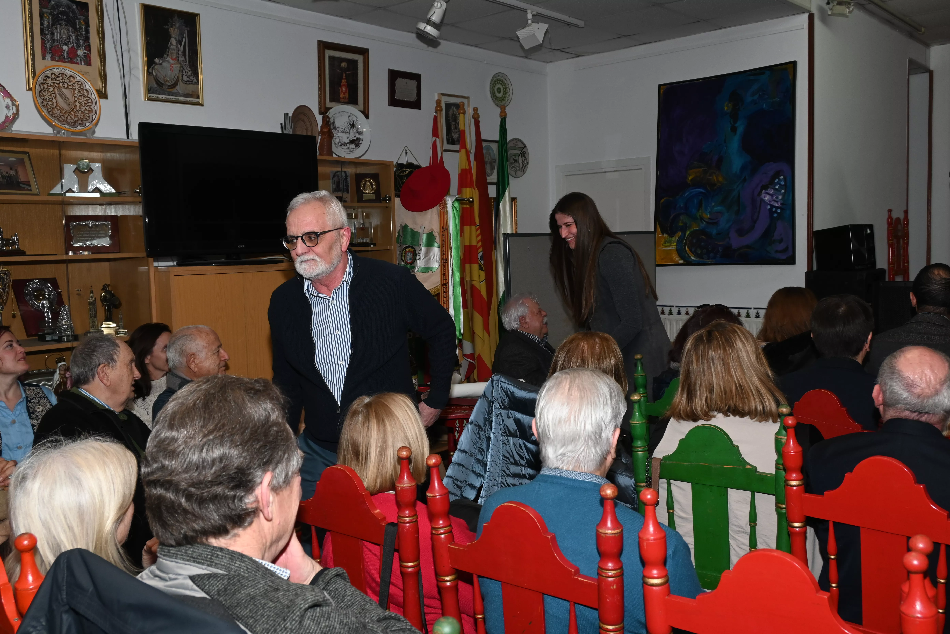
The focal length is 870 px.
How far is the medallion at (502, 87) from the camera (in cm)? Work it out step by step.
Edge pixels: (500, 72), (500, 107)
True size ≈ 26.2 cm
Size in pixels = 107 − 72 = 35 px
Depth = focal length × true size / size in pixels = 870 × 26.2 / 35 = 651.3 cm
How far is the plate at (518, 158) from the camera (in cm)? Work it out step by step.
Edge pixels: (517, 137), (517, 178)
True size ≈ 32.0 cm
Size in pixels = 178 − 137 = 41 px
Depth = focal length × true size / size in pixels = 870 × 32.0 / 41 = 679.0 cm
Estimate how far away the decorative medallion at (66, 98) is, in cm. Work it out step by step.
Edge pixels: (33, 99), (99, 100)
True size ≈ 30.3 cm
Size in pixels = √((99 − 33)² + (100 − 99)²) = 66 px
Depth = focal length × true size / size in pixels = 870 × 30.3 / 66 = 399.4 cm
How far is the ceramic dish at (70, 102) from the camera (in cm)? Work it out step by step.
Edge pixels: (33, 99), (99, 99)
True size ≈ 30.2 cm
Size in pixels = 99 − 33 = 66 px
Depth = focal length × true size / size in pixels = 870 × 30.2 / 66 = 398.1 cm
